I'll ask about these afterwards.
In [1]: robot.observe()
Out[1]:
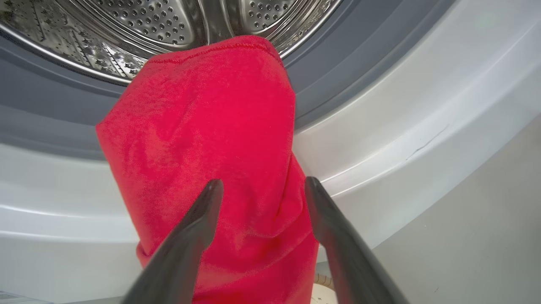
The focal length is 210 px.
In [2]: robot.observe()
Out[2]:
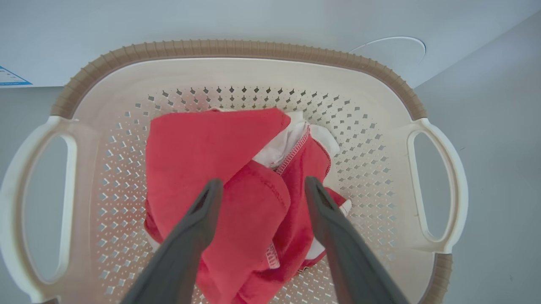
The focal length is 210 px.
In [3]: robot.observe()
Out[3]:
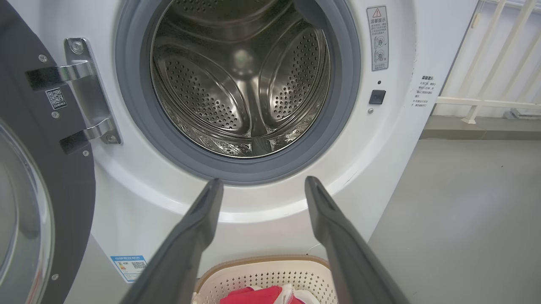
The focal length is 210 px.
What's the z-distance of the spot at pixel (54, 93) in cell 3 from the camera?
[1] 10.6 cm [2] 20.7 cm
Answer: 2
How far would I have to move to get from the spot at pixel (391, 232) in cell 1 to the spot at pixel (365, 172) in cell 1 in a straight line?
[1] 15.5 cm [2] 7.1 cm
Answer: 1
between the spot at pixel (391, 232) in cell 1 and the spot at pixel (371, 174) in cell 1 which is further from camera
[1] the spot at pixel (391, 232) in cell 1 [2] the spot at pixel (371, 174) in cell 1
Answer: 1
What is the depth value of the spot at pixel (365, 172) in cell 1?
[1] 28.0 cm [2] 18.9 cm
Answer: 2
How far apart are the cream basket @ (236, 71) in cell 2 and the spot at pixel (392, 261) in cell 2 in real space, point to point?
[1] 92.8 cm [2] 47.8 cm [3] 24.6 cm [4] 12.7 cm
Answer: 3
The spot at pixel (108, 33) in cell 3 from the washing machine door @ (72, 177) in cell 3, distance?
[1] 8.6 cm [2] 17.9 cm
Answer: 2
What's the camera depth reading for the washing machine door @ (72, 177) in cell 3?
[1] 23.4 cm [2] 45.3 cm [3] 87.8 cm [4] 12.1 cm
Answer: 1
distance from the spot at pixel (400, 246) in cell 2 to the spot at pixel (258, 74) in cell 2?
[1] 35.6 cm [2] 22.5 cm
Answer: 2
